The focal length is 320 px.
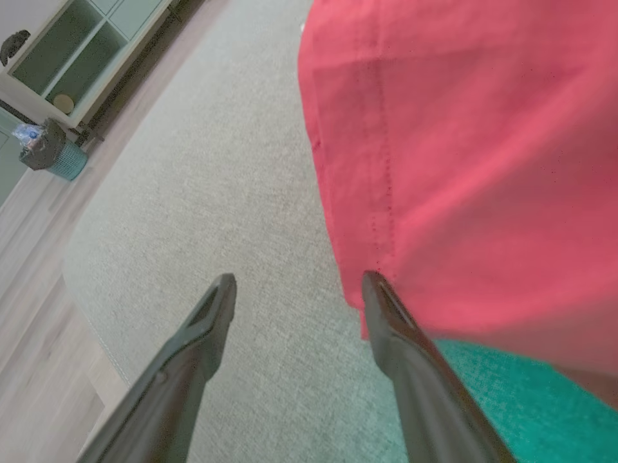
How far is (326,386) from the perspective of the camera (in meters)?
0.122

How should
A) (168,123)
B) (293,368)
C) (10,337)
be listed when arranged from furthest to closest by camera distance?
(10,337)
(168,123)
(293,368)

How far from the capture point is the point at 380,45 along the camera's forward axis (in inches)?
3.64

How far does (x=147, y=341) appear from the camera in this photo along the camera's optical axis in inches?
7.98

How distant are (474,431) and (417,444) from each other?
0.013m

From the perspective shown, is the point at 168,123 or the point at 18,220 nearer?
the point at 168,123

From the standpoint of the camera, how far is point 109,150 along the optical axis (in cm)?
162.2

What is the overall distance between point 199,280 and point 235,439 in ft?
0.301

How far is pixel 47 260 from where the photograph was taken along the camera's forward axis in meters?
1.461

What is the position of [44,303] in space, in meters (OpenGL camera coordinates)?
(-1.149, -0.308, -1.282)

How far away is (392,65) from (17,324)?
190.2cm

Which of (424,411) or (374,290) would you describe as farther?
(374,290)

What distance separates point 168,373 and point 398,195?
0.256 ft

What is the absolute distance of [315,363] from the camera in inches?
5.05

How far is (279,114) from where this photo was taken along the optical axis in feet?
0.713

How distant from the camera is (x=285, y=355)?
13.7 cm

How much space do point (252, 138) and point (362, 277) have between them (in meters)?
0.153

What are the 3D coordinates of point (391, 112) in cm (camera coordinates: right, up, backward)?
(2.4, 3.4, -9.5)

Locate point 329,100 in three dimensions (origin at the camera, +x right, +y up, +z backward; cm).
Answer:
(0.6, 4.0, -10.0)

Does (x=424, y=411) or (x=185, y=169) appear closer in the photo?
(x=424, y=411)

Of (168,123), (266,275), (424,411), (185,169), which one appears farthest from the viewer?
(168,123)

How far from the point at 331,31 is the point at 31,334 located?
1.684 meters

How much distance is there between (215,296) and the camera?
0.301ft
